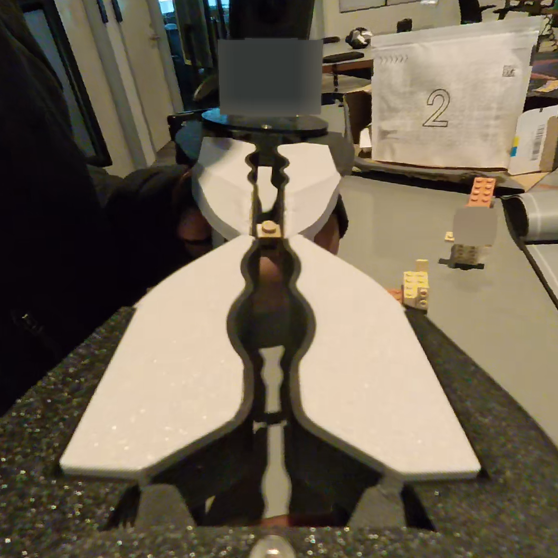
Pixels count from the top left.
> From where this photo was taken, how far away is point (50,287)? Reply in plain English.
The z-distance from the camera to point (50,287) is 259 mm.
> Which one is deeper in the image, point (342,402) or point (426,55)? Reply in plain English.
Of the pair point (426,55) and point (342,402), the one farther out is point (426,55).
> When you look at this picture and think about how far things are from the camera, which would you say is nearer, point (153,109) or point (93,63)? Reply in plain English.
In the depth comparison of point (153,109) and point (93,63), the closer one is point (93,63).
> How far is point (50,287) from point (153,109)? Reply in plain English.
The straight-line distance between point (50,287) and point (153,109) is 4016 mm.
> Estimate how far from the lens point (443,389) is. Reply in plain English.
The distance from the camera to point (443,389) comes out to 78 mm.
> please estimate depth for point (420,314)
Reply in plain English.
Point (420,314) has a depth from the camera of 96 mm.
